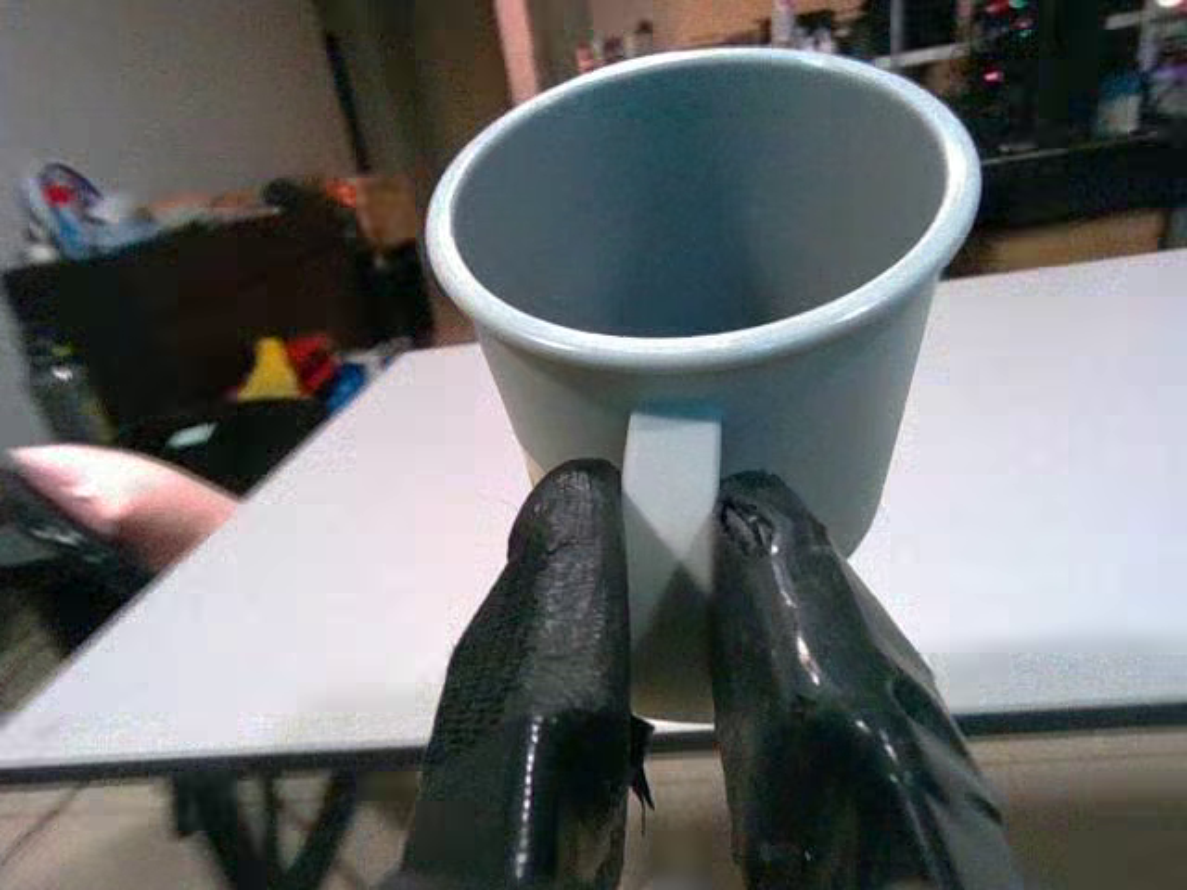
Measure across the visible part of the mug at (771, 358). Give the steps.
Actual size ~ 9.3 cm
Opposite edges: (634, 59), (858, 546)
Size in pixels = sqrt((858 - 634)**2 + (546 - 59)**2) = 536 px
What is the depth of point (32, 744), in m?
0.400
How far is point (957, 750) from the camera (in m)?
0.062
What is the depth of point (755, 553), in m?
0.075
